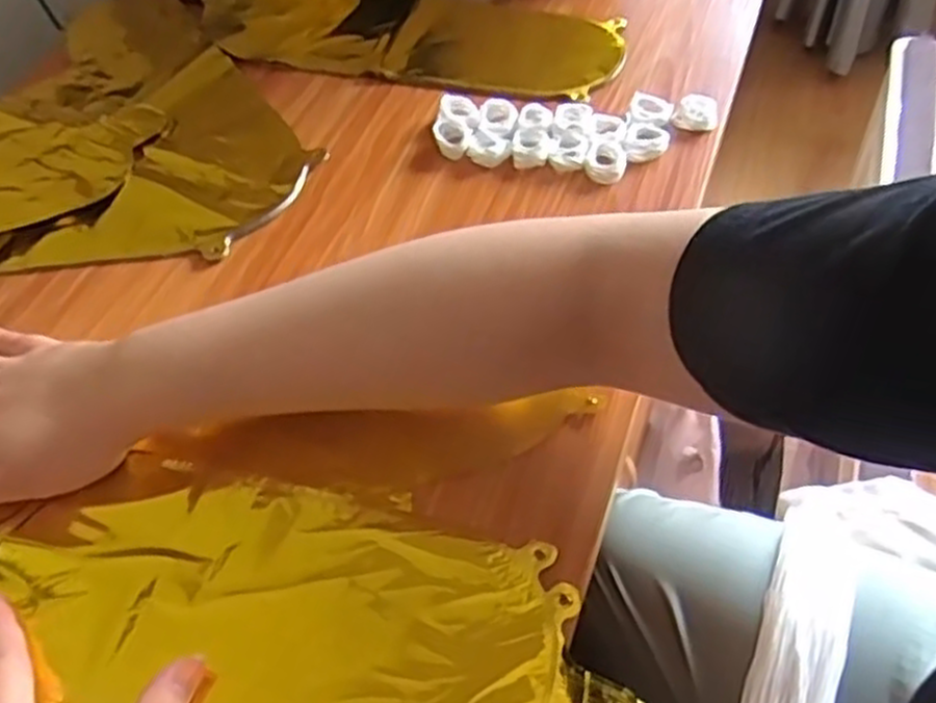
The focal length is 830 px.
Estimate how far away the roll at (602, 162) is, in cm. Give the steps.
Endpoints: (605, 139), (605, 185)
Actual size ≈ 3.1 cm
Size in pixels = 185 − 139 = 46 px
Depth = focal length × actual size ÷ size in pixels = 830 × 3.1 ÷ 46 = 55.9 cm
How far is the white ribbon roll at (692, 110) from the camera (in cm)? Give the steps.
Endpoints: (671, 117), (718, 117)
Actual size ≈ 3.3 cm
Size in pixels = 718 − 671 = 47 px
Depth = focal length × actual size ÷ size in pixels = 830 × 3.3 ÷ 47 = 58.3 cm
